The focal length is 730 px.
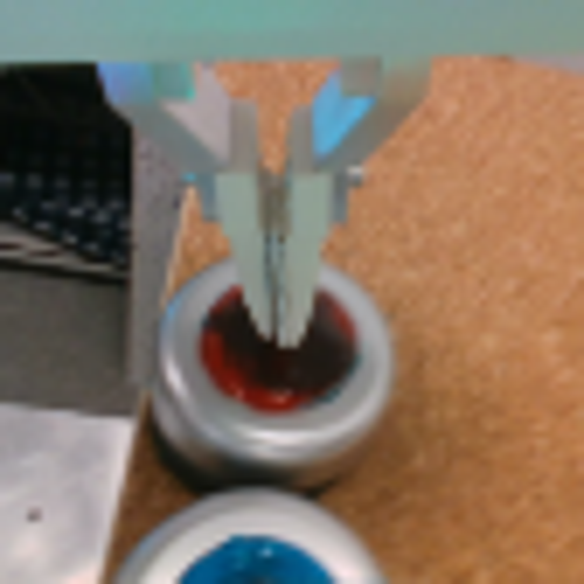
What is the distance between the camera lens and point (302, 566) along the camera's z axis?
162mm

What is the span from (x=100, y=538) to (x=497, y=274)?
46.3cm

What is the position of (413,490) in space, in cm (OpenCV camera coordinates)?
(3.5, 6.0, 22.4)

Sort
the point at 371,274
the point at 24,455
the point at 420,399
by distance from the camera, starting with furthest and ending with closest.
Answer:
the point at 24,455 → the point at 371,274 → the point at 420,399

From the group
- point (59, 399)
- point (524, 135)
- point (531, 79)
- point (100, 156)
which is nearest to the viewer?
point (524, 135)

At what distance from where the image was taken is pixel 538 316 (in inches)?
10.70

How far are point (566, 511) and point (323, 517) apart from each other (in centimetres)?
9.6

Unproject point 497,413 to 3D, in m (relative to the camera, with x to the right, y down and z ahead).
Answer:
(0.066, 0.040, 0.245)

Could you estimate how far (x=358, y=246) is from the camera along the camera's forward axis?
27.6cm

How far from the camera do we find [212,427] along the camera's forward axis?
184 millimetres

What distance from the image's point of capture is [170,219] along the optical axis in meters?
1.252

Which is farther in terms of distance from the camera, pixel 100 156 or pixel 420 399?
pixel 100 156

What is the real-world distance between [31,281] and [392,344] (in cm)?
169.5

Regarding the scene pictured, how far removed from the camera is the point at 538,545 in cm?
22.1

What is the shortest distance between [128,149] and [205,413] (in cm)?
167.8

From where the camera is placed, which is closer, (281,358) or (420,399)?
(281,358)

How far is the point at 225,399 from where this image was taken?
0.186 meters

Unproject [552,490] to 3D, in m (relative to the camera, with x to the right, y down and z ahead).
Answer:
(0.080, 0.062, 0.232)

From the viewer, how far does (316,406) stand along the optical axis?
0.622 feet

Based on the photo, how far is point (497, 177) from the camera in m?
0.312

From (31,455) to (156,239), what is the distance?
2.257 ft

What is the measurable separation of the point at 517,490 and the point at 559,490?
0.046 ft
